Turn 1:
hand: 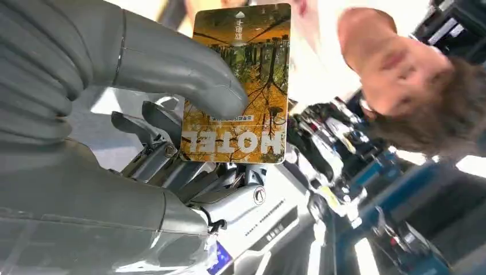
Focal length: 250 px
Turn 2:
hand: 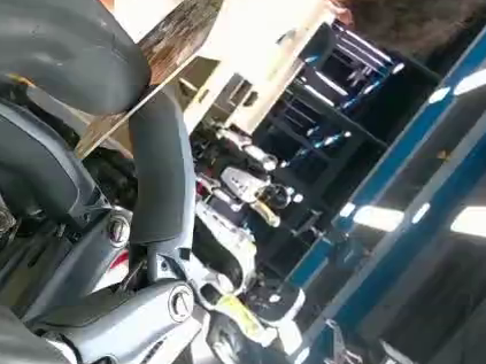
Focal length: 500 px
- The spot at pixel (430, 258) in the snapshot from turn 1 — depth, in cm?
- Roughly 175 centimeters from the viewpoint.
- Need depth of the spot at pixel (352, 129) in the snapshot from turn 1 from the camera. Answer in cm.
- That's 417 centimeters.
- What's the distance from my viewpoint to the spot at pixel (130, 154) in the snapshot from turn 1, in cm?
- Depth: 231 centimeters.
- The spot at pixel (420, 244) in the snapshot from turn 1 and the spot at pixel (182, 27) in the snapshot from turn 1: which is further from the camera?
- That would be the spot at pixel (420, 244) in the snapshot from turn 1.
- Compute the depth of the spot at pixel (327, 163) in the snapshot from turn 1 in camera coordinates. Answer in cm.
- Close to 194 centimeters.
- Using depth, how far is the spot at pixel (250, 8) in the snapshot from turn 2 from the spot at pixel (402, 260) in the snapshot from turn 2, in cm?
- 367 centimeters
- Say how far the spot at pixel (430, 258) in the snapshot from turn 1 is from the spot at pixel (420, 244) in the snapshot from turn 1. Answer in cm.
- Approximately 10 centimeters.
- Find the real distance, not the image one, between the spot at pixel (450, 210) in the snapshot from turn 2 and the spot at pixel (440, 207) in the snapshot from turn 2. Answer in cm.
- Around 8 centimeters, point to point.
